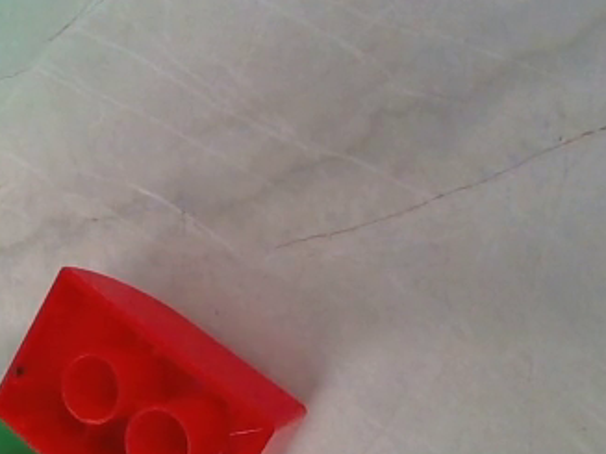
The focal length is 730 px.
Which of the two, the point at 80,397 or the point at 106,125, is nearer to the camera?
the point at 80,397

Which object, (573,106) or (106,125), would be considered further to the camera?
(106,125)

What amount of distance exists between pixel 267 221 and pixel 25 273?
5.9cm

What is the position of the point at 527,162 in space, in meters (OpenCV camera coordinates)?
(0.037, -0.011, 0.128)

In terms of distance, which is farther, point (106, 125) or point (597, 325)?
point (106, 125)

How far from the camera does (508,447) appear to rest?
0.13 metres

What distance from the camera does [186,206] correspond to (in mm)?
146

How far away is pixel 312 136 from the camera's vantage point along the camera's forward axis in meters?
0.14

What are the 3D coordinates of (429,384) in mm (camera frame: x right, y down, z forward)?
(21, 27, 130)

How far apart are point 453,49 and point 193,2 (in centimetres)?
5.3

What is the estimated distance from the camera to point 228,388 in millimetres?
119

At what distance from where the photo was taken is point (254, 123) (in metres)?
0.14

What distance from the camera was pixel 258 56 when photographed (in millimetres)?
144

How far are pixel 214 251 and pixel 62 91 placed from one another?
52mm

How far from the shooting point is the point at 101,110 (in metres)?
0.15

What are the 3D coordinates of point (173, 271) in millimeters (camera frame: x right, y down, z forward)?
(-26, 9, 146)

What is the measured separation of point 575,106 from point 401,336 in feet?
0.16

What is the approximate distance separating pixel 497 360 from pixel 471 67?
1.98 inches

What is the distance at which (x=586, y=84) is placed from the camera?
126 mm

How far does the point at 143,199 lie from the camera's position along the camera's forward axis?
0.15m

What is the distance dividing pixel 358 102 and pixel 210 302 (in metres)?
0.05
